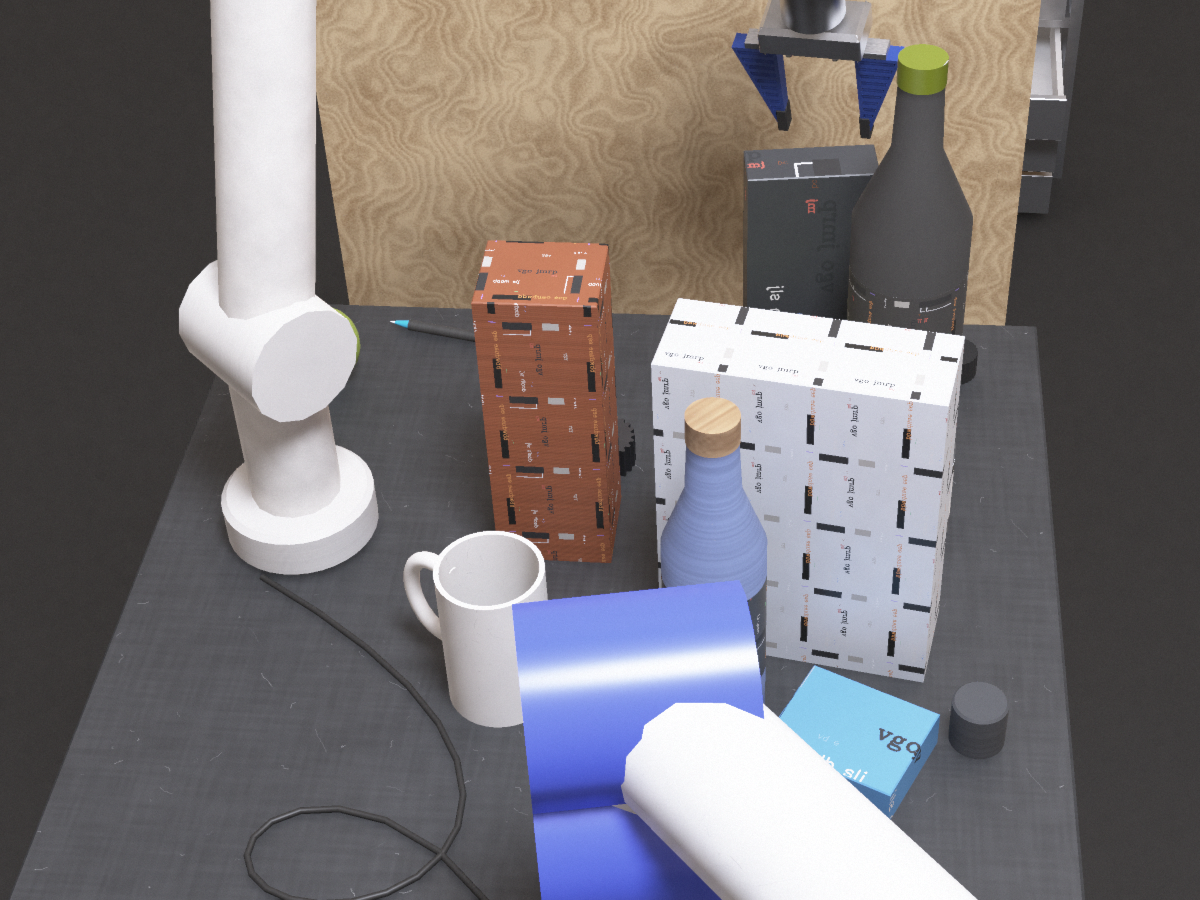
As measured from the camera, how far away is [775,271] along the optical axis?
4.573 feet

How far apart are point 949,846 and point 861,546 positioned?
6.94 inches

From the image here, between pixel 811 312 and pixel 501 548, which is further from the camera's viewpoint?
pixel 811 312

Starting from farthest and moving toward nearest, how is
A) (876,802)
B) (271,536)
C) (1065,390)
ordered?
(1065,390) → (271,536) → (876,802)

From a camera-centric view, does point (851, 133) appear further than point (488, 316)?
Yes

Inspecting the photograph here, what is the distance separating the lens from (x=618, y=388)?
145.6 cm

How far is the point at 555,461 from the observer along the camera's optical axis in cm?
126.7

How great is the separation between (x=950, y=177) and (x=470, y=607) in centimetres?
39.8

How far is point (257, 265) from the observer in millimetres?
1193

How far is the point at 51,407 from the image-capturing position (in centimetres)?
283.7

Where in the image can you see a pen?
(437, 329)

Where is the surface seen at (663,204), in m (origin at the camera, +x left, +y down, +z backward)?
(-0.057, -0.222, -1.828)

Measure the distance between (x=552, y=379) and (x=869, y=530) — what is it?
0.213 m

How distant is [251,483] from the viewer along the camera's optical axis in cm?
131.9

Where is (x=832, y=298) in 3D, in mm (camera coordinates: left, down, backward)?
(-162, -105, -1410)

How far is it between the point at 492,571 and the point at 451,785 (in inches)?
5.10

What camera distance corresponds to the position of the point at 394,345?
150.5 centimetres

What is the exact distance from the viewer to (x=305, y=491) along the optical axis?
51.38 inches
